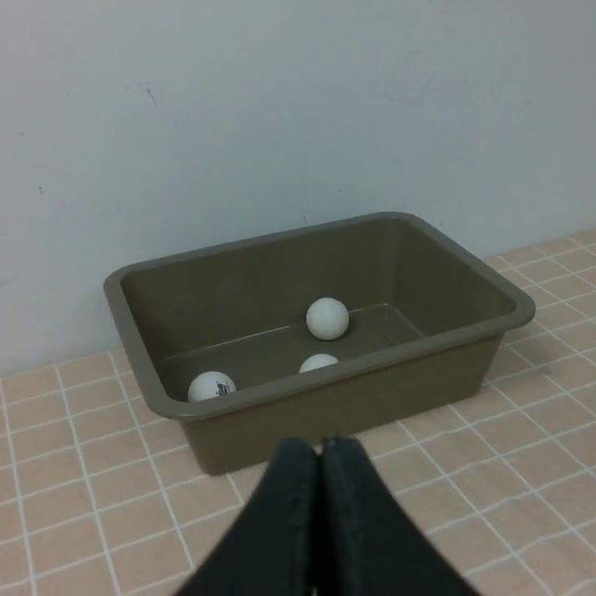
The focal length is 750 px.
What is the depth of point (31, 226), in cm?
62.9
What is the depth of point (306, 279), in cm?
71.7
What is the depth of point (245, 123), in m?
0.654
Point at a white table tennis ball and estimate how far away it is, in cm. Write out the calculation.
Position in the image: (327, 313)
Edge pixels: (305, 318), (348, 318)
Span in pixels = 348 - 305 = 43 px
Real span ≈ 4.1 cm
Depth = focal length * real span / span in pixels = 750 * 4.1 / 43 = 71.5 cm
